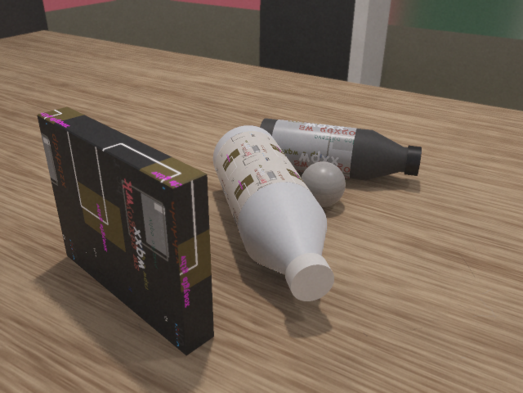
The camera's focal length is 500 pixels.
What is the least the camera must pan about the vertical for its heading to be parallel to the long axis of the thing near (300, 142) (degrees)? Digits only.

75

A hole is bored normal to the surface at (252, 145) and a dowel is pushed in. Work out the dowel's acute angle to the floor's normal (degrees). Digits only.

8

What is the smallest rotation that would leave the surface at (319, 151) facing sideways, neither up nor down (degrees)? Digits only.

20

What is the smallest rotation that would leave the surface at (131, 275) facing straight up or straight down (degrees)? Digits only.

90

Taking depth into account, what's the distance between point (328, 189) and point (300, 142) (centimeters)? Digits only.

8

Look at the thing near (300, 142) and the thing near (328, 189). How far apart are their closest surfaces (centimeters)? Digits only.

2

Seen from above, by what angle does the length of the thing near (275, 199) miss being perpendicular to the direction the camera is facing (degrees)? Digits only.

76

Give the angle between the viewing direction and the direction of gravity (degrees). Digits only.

61

